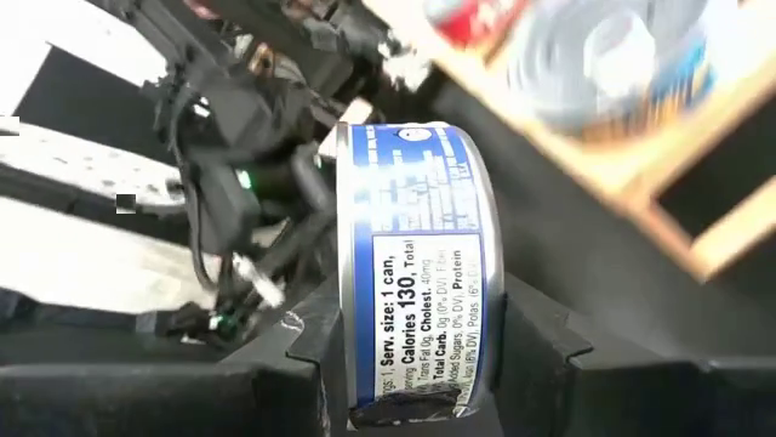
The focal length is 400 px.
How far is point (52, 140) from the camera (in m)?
2.976
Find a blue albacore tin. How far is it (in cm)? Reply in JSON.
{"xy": [421, 265], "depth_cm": 8.2}
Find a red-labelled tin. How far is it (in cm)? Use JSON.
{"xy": [469, 20], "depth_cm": 25.1}
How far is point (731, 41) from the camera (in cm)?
14.4
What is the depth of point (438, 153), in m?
0.096
